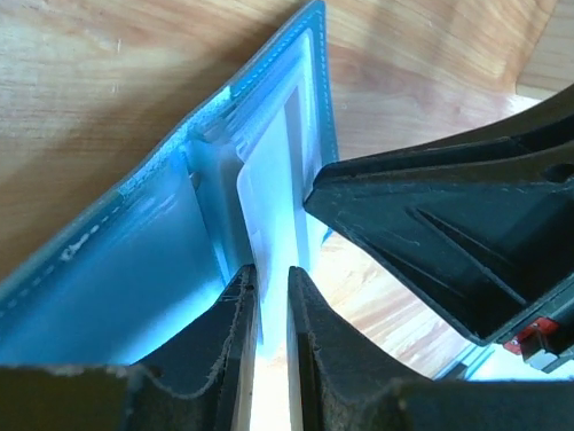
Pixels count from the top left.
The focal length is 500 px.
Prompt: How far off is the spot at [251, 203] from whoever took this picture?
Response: 13.1 cm

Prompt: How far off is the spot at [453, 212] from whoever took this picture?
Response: 16.5 cm

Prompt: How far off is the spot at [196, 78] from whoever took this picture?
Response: 14.1 cm

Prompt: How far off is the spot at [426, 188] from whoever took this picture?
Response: 16.2 cm

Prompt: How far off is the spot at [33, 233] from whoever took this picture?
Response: 11.8 cm

